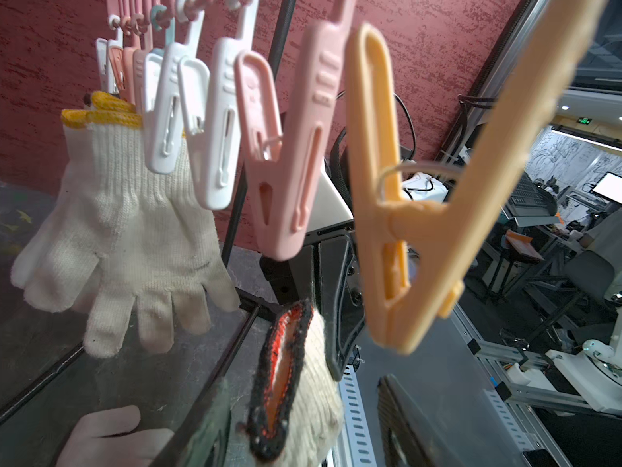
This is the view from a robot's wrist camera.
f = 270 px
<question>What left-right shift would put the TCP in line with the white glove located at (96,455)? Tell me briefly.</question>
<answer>From here, 0.223 meters left.</answer>
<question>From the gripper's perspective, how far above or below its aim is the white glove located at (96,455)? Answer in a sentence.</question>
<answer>I'd say 0.238 meters down.</answer>
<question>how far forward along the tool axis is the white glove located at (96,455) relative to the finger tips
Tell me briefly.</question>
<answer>The white glove located at (96,455): 0.095 meters.</answer>
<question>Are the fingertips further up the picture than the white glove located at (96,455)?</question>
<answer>Yes.</answer>
